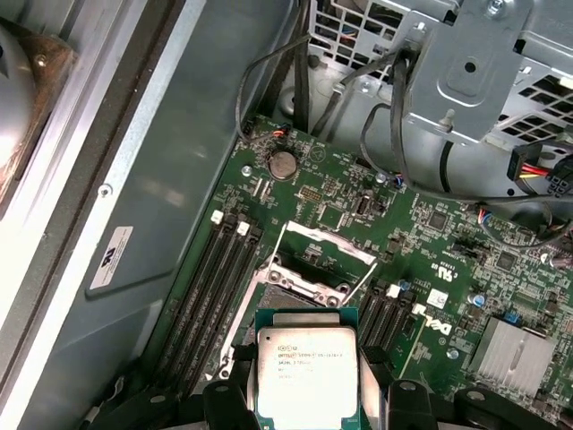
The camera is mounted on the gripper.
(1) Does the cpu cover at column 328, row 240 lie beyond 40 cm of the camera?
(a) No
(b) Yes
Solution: a
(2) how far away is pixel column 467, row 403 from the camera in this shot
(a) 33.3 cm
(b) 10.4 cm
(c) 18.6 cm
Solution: b
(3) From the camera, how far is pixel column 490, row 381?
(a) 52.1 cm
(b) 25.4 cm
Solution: b
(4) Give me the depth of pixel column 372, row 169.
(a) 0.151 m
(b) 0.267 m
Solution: b
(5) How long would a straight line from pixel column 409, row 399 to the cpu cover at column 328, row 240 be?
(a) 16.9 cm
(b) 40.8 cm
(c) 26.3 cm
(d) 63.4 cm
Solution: a
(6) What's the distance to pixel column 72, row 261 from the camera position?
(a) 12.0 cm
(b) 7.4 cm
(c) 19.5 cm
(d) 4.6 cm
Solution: a
